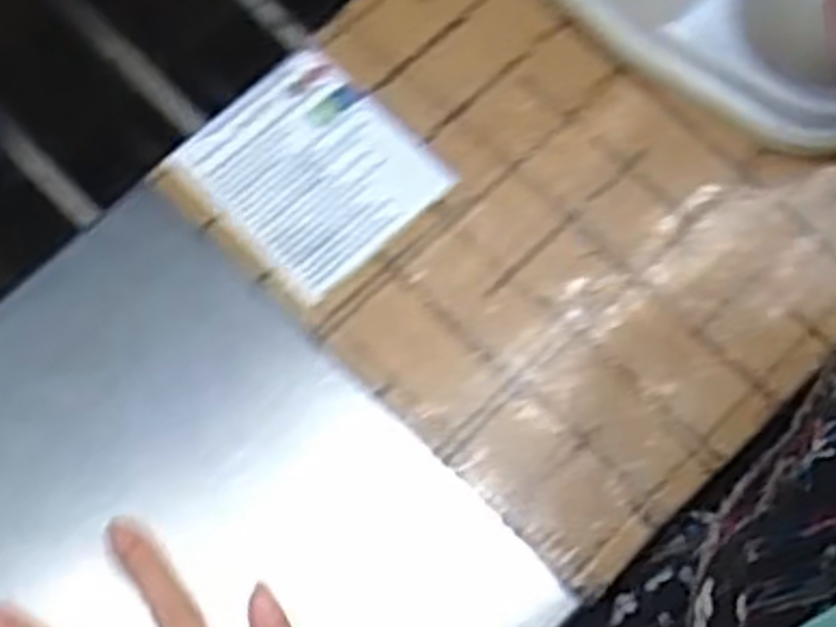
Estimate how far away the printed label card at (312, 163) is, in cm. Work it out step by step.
Endpoints: (242, 97), (381, 254)
Actual size ≈ 8.2 cm
Size in pixels = √((381 − 242)² + (254 − 97)²) = 210 px
Focal length ≈ 1220 px
Depth = focal length × actual size ÷ size in pixels = 1220 × 8.2 ÷ 210 = 47.6 cm
